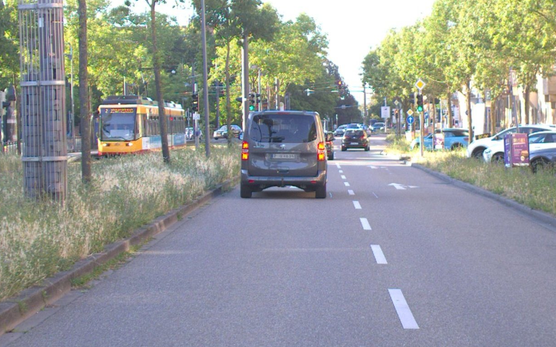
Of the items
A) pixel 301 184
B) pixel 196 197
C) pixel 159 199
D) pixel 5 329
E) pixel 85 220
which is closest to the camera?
pixel 5 329

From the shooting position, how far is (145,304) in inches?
531

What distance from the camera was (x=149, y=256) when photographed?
1832 centimetres

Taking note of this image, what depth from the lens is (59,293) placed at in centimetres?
1348

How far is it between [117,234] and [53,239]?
3.67 m

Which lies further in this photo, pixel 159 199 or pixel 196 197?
pixel 196 197

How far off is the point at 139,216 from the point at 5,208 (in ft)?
7.53

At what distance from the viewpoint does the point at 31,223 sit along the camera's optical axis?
16.3 meters

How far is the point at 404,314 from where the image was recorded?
12.8 m

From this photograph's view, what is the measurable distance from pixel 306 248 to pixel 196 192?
8070 millimetres

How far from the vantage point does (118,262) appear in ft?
55.0

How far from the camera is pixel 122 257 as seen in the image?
687 inches

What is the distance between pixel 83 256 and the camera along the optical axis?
15857mm

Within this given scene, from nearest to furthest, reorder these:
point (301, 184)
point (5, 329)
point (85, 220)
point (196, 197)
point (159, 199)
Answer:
point (5, 329) < point (85, 220) < point (159, 199) < point (196, 197) < point (301, 184)

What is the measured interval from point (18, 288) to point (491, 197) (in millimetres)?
22686

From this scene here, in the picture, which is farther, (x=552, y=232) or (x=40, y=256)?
(x=552, y=232)

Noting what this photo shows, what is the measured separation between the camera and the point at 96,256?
53.6 feet

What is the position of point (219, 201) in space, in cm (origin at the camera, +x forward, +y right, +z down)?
(3099, -116, 55)

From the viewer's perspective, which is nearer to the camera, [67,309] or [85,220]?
[67,309]

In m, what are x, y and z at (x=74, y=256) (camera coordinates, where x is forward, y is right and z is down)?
(15.38, -2.00, 0.81)

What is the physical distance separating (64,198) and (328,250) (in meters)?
3.34

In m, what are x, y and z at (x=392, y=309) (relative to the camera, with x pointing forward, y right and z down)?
(13.22, 0.96, 1.14)

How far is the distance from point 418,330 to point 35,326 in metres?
2.91
